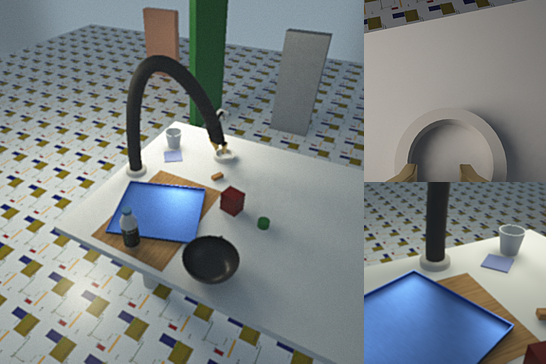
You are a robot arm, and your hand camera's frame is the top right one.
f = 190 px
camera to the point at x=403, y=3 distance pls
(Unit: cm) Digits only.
136.1
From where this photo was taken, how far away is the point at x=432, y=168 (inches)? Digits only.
7.4
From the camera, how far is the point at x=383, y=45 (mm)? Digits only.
242
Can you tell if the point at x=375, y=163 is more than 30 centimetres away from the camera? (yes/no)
No.
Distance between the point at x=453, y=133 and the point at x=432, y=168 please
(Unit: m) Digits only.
0.041
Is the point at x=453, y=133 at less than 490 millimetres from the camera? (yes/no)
Yes.
